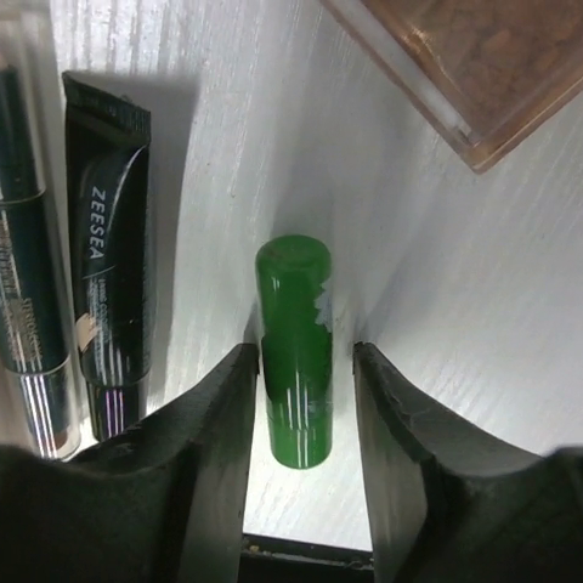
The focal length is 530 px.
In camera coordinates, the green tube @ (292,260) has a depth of 12.3 centimeters.
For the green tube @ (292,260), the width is 1.8 centimeters.
